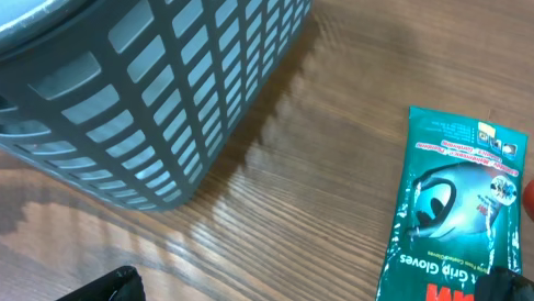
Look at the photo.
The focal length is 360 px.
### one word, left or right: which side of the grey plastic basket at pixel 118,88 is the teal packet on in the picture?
Right.

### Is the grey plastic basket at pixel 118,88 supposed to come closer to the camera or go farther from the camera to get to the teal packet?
Farther.

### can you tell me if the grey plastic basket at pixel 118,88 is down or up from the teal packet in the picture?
Up.

